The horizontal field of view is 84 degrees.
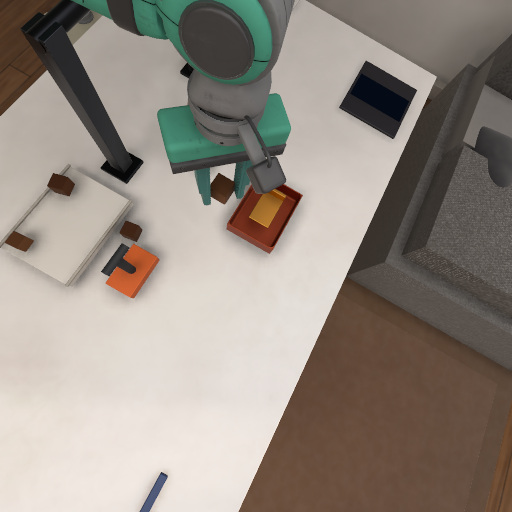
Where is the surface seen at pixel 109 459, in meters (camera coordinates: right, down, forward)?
(-0.280, 0.389, 0.539)

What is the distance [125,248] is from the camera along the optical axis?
50.0cm

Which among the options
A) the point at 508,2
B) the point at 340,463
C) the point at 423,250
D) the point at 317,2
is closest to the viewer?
the point at 423,250

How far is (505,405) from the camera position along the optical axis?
144.0 cm

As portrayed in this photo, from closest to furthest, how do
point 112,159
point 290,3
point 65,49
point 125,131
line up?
1. point 290,3
2. point 65,49
3. point 112,159
4. point 125,131

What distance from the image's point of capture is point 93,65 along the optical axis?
0.726 m

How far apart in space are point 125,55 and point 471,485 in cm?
218.3

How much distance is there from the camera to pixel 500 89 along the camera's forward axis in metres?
1.262

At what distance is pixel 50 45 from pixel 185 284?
44.3 cm

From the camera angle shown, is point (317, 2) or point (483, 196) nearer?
point (483, 196)

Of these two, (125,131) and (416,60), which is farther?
(416,60)

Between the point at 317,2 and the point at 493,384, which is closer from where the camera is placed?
the point at 493,384

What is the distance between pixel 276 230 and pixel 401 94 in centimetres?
58.5

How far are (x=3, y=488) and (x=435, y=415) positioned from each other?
1626 millimetres

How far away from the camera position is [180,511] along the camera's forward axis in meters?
0.536

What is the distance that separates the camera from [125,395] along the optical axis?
22.34 inches

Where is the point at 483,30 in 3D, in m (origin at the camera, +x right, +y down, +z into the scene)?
(1.209, -1.198, 1.501)

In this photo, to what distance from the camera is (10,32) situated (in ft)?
5.096

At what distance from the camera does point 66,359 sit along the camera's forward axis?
567 millimetres

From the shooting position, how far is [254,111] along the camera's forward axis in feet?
0.749

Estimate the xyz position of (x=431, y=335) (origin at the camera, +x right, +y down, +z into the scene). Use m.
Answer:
(0.913, 0.414, 1.470)

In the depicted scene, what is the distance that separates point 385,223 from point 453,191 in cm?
31.1

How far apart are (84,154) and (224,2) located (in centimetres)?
66.2
